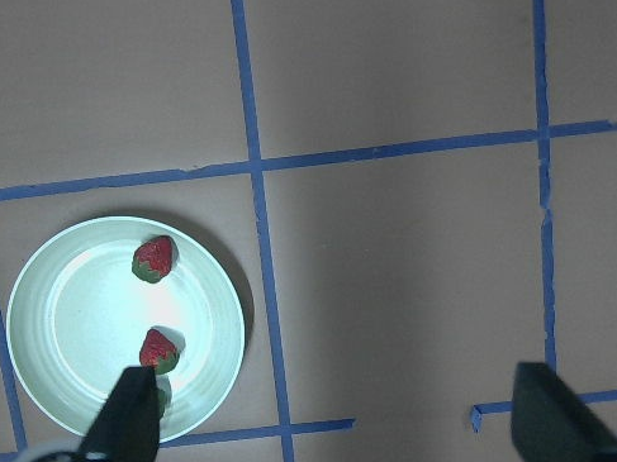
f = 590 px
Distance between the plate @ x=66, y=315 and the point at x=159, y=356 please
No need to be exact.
4 in.
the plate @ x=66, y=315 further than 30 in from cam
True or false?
False.
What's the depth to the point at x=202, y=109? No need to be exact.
19 in.
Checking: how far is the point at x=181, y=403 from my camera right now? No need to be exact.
20 in.
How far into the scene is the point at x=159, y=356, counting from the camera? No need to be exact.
19 in.
